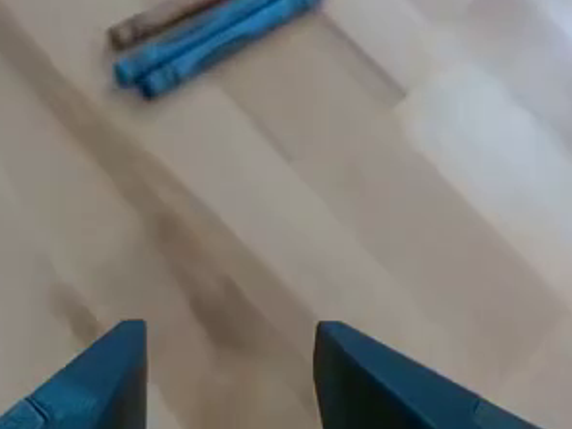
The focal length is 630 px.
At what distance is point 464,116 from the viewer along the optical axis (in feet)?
0.846

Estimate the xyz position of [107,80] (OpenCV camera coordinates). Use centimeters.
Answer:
(-6.7, -5.0, 23.1)

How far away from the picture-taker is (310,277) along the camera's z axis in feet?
0.730

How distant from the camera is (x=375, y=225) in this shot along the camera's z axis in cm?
23.5

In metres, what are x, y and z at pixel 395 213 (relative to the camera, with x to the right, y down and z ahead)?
(0.038, 0.000, 0.238)

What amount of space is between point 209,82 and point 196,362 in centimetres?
10.5

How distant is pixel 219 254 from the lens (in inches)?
8.59

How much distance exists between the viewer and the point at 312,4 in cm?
26.1

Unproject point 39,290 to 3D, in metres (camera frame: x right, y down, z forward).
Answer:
(-0.082, 0.025, 0.200)

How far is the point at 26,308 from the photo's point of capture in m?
0.197

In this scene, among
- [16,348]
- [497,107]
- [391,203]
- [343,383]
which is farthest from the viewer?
[497,107]

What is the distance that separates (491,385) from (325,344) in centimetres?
13.9

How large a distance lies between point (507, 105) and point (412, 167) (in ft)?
0.162

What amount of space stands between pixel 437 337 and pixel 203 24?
0.469ft

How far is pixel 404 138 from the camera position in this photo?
24.9cm

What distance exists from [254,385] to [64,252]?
0.255ft

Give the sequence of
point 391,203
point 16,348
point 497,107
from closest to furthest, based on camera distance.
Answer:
1. point 16,348
2. point 391,203
3. point 497,107

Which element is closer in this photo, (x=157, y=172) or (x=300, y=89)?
(x=157, y=172)

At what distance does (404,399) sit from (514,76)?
219 millimetres

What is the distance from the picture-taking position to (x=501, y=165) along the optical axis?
0.254 m

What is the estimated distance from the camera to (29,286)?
200 mm

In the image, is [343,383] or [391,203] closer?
[343,383]

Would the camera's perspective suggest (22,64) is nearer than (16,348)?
No
